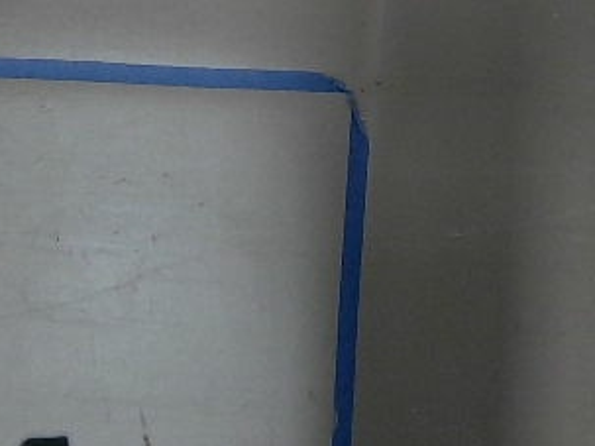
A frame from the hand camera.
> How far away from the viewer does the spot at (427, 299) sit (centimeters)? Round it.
48 cm.
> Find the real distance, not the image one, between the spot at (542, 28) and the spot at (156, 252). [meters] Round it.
0.22 m.
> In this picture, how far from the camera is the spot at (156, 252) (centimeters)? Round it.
47 cm.
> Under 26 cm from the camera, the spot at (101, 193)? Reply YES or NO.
NO.
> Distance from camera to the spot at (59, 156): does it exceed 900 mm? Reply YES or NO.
NO.
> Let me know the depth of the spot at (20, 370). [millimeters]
485 mm.
